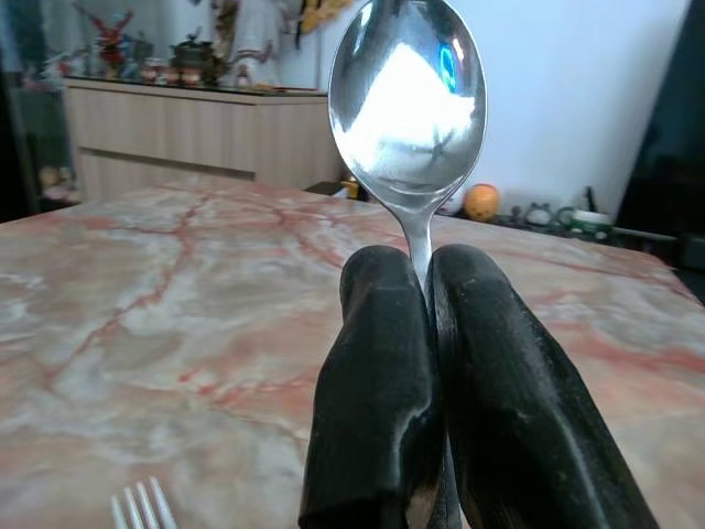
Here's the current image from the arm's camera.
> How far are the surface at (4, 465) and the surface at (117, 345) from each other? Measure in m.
0.122 m
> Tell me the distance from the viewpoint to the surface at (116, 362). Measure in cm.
34.0 cm
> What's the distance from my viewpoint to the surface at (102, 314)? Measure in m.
0.404 m
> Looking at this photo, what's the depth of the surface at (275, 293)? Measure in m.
0.472 m
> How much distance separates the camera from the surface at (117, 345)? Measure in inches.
14.2 in
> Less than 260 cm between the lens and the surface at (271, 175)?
Yep
